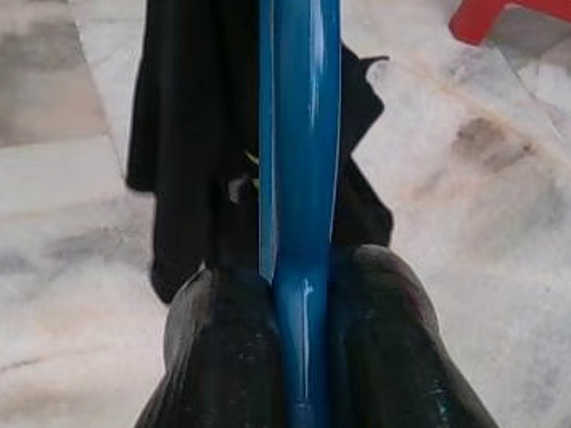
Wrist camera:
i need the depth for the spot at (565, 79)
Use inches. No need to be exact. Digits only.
42

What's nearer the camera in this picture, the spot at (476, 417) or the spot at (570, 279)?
spot at (476, 417)

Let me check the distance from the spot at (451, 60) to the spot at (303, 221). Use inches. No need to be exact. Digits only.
42

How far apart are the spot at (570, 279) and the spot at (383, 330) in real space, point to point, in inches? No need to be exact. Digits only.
37

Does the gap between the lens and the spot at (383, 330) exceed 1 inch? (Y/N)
Y

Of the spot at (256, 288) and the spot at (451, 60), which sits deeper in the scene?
spot at (451, 60)

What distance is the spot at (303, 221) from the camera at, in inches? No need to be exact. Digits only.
3

